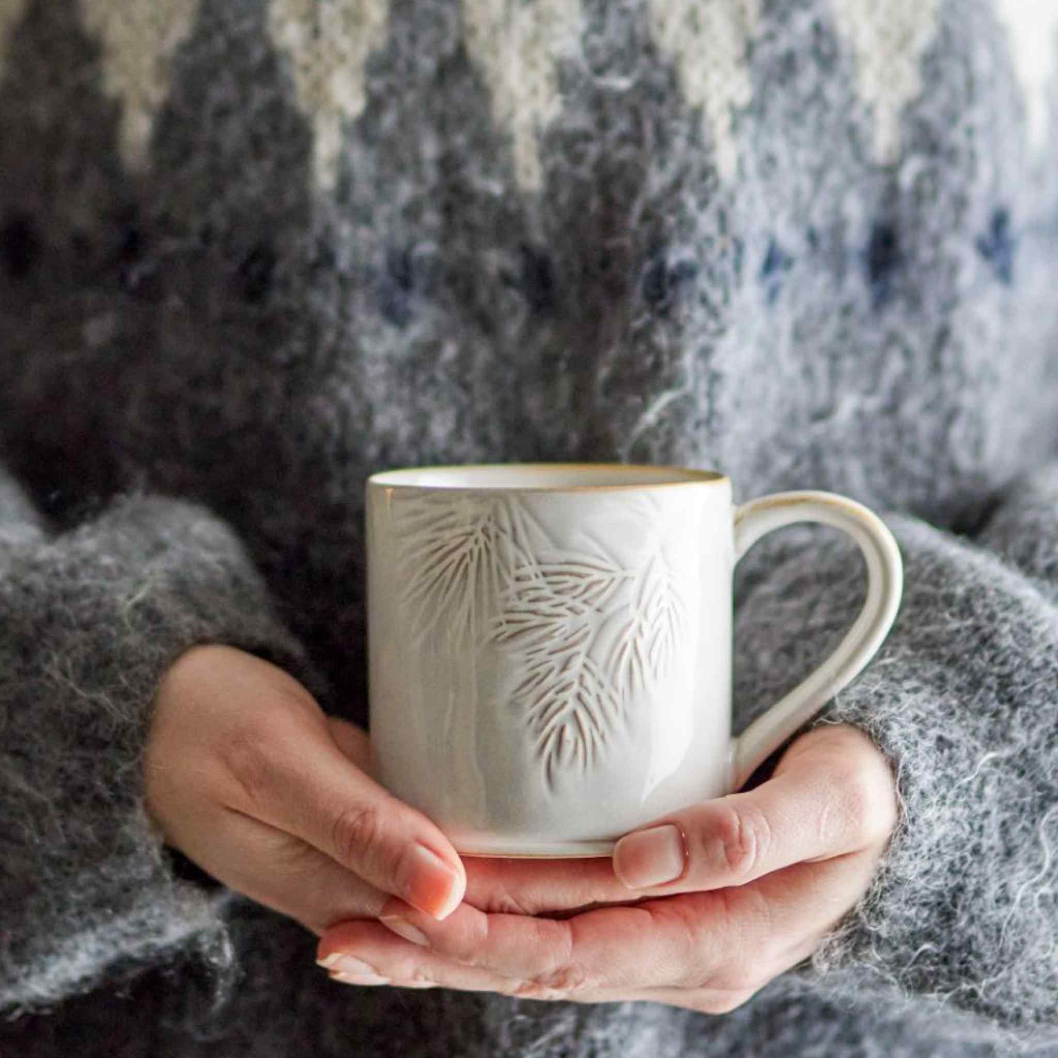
1. How wide should I open the fingers to get around the white ceramic mug seen at 579,646 (cm)?
9.1
